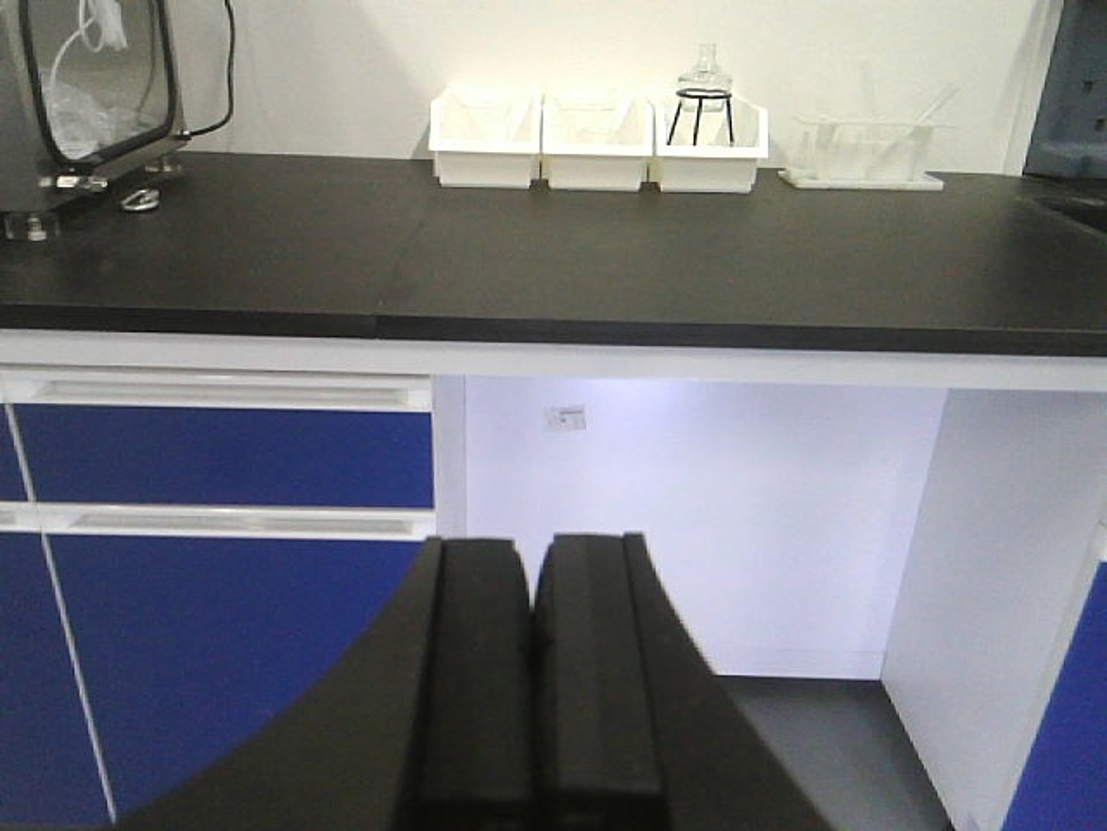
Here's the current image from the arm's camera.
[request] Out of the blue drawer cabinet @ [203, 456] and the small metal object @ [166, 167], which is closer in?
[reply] blue drawer cabinet
